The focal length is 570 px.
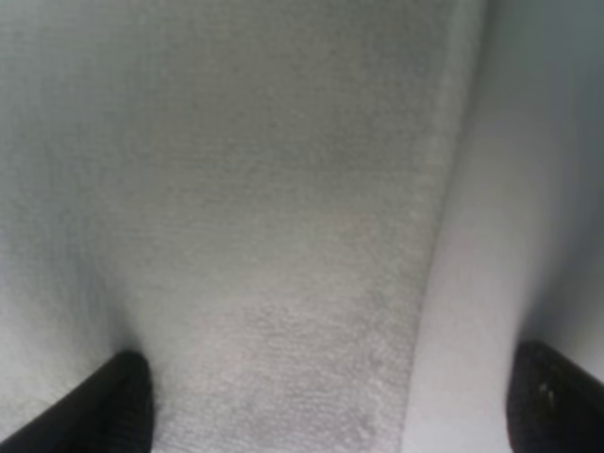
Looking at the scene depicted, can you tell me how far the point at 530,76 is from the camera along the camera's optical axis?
9.6 cm

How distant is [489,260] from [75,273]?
0.079m

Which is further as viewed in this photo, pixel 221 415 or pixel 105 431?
pixel 221 415

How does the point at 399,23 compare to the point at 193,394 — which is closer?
the point at 399,23

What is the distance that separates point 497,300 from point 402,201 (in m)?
0.028

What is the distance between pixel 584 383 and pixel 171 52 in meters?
0.090

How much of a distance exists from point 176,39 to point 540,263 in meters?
0.076

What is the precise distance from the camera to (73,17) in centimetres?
9.4

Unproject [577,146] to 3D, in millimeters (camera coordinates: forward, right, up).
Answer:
(100, 47, 14)

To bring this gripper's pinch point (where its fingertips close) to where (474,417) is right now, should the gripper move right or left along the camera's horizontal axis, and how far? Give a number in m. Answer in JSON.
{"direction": "right", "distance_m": 0.031}

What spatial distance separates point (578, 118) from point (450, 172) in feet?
0.075

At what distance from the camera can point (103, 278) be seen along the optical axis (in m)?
0.111

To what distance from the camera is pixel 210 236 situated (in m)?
0.106

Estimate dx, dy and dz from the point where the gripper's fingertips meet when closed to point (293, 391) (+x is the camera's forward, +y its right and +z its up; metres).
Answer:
(-0.005, -0.006, -0.003)

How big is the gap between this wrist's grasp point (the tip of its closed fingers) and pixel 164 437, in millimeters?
38

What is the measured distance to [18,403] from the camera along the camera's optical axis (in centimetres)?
12.1

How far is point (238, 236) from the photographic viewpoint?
10.6 centimetres

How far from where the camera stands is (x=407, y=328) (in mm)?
112

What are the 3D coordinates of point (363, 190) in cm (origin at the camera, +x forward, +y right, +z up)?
(10.2, 1.0, 0.7)

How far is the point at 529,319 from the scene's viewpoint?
0.368 ft

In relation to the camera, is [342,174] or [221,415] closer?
[342,174]

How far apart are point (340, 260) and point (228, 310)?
24mm

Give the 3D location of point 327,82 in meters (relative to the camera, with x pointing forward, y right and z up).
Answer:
(0.096, 0.003, 0.025)

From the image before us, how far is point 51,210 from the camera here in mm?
107
